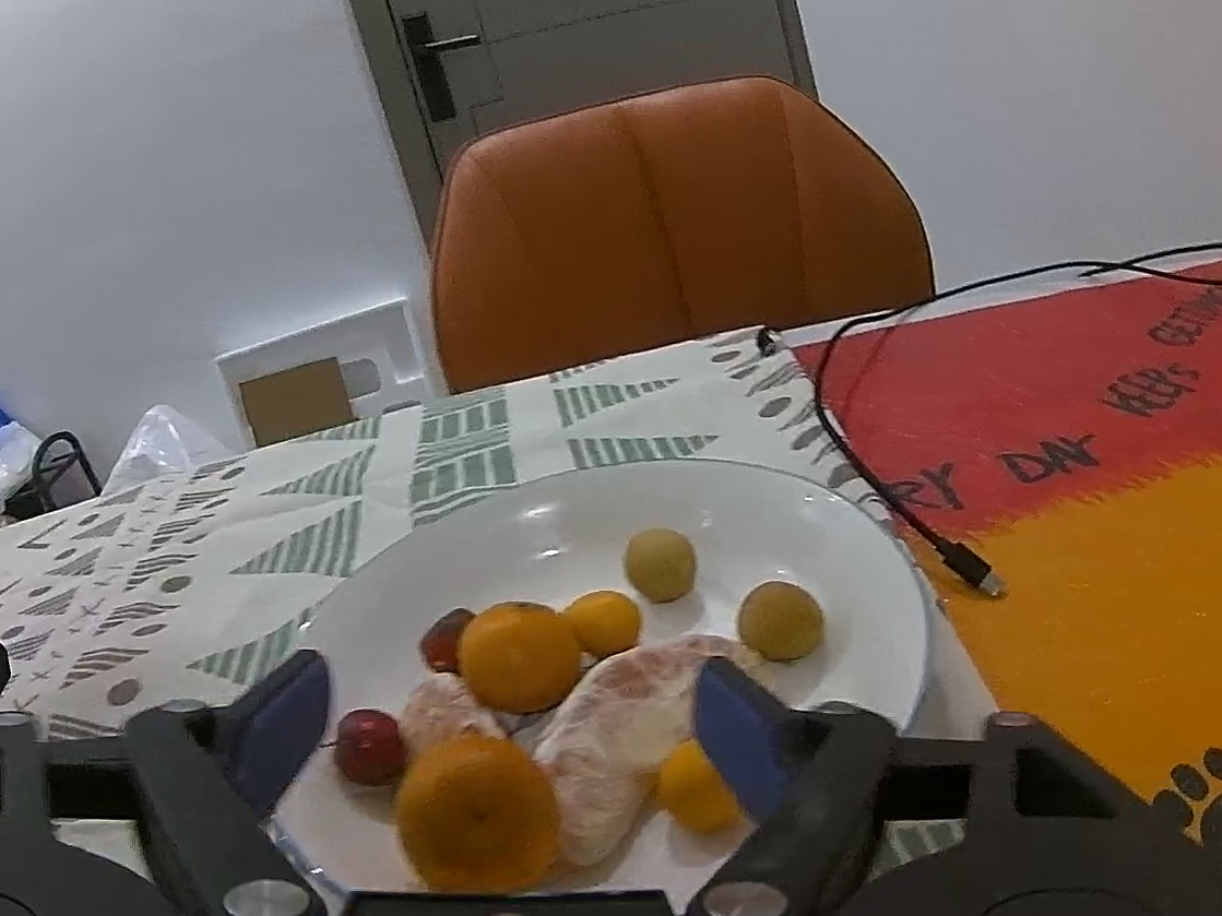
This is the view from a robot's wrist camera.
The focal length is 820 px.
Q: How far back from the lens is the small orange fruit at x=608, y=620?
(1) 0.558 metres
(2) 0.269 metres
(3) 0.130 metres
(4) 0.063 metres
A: 2
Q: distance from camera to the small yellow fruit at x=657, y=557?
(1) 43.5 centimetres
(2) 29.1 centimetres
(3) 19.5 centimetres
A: 2
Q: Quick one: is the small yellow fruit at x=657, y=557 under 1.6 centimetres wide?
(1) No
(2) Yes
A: 1
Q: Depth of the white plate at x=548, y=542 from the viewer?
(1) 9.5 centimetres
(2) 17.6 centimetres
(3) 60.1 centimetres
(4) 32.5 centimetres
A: 4
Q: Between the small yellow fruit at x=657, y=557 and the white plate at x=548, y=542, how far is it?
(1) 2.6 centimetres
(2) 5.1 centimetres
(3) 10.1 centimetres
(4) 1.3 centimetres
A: 2
